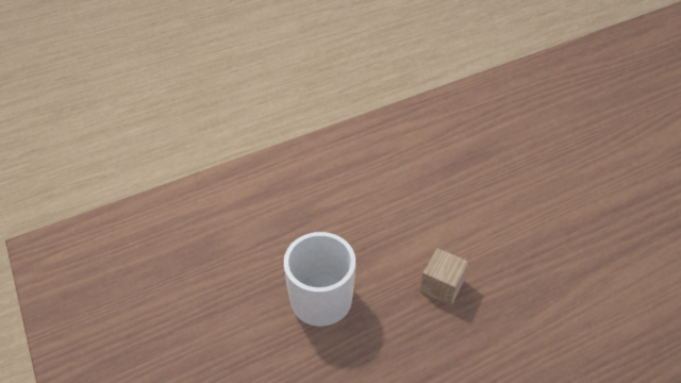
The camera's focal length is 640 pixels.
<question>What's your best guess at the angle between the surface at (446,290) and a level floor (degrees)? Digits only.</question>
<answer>90</answer>
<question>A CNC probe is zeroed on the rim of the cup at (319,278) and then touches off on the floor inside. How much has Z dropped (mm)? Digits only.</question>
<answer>73</answer>
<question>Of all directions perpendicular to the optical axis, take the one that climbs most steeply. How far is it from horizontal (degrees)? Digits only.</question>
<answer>41</answer>
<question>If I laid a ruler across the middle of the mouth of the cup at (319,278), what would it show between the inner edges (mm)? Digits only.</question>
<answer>66</answer>
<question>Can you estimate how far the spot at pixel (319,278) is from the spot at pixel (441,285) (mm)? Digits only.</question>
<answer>139</answer>
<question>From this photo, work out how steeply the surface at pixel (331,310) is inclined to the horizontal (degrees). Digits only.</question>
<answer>88</answer>
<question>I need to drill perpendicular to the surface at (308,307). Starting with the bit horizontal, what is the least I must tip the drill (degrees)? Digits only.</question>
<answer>2</answer>
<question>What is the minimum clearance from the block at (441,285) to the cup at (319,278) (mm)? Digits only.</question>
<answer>76</answer>
